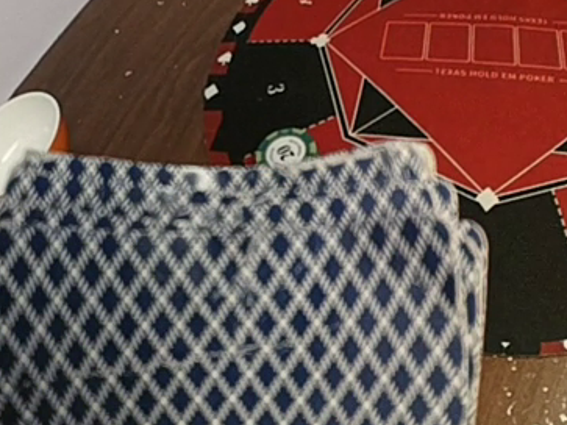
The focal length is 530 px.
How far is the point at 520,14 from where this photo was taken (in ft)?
1.300

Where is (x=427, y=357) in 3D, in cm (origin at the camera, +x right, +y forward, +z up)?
(1.5, 5.2, -1.5)

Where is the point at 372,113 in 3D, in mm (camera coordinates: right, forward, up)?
(67, 384, 73)

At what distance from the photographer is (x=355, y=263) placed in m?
0.052

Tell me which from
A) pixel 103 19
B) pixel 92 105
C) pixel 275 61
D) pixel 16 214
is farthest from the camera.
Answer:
pixel 103 19

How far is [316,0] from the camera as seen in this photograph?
0.472 meters

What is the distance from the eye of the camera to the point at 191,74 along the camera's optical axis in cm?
46.7

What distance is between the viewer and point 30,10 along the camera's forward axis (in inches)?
21.55

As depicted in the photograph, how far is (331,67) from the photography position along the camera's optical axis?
0.419m

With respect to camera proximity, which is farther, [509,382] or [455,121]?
[455,121]

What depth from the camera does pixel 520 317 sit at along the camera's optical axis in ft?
0.925

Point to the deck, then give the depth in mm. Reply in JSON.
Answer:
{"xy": [217, 364], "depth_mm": 49}

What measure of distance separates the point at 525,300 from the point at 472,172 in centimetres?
9.4

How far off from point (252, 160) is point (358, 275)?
343mm

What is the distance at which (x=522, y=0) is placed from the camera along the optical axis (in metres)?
0.405

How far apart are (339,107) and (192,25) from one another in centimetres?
20.7

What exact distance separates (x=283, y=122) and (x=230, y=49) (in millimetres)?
114
